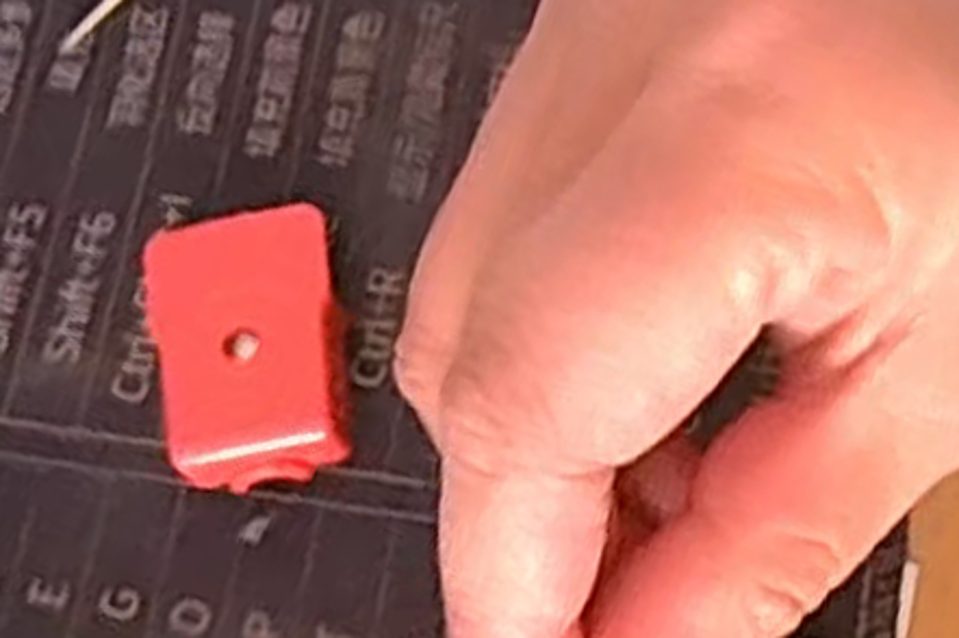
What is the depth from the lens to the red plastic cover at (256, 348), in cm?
24.9
